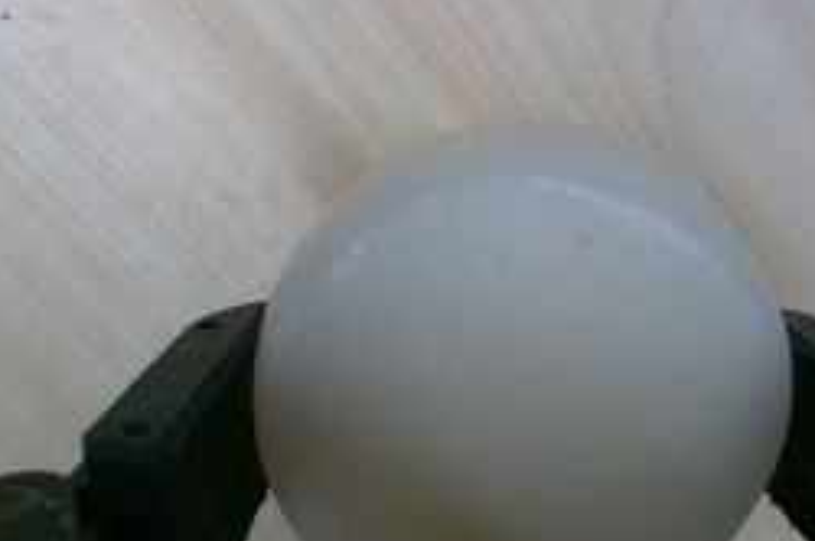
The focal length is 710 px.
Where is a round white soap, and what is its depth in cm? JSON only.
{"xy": [523, 379], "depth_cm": 7.6}
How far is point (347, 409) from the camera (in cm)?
8.0
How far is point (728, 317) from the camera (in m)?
0.08
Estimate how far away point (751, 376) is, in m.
0.08
